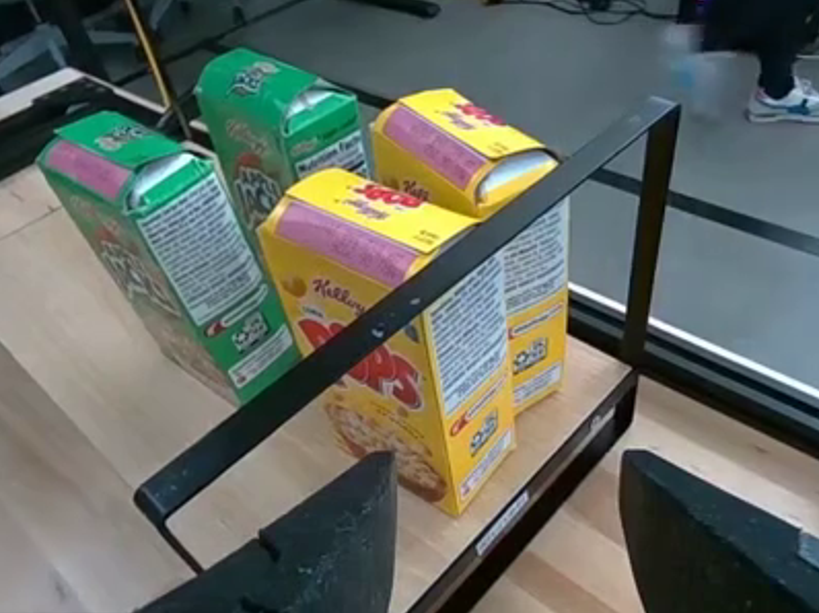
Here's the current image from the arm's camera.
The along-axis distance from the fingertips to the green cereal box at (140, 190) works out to 15 centimetres.
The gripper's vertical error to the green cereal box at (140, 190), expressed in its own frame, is 3 centimetres up.
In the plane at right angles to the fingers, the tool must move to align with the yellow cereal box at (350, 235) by 4 centimetres left and 2 centimetres up.
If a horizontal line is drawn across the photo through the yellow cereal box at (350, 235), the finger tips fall below it.
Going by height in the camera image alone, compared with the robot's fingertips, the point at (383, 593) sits lower.
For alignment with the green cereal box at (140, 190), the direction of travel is left.
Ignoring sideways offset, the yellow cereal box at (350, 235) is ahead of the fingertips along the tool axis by 11 centimetres.
